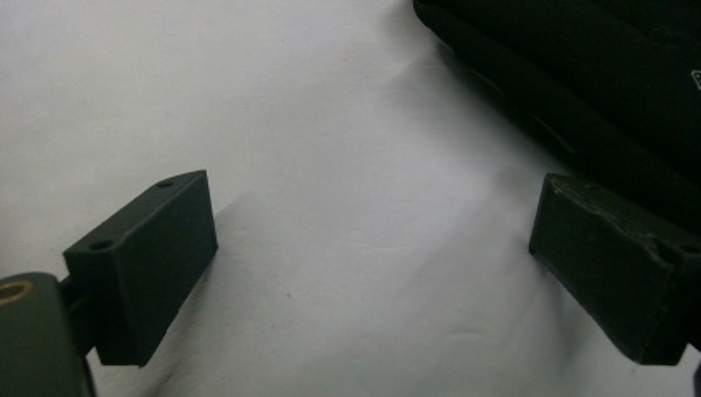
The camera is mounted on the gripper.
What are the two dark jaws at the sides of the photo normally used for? They are used for grasping and holding objects.
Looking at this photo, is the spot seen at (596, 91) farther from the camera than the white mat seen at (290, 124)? no
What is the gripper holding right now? Nothing, its jaws are empty.
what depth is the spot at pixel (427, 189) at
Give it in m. 0.106
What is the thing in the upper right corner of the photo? It is a soft-looking black item, apparently made of fabric, with a small pale mark near the edge of the photo.
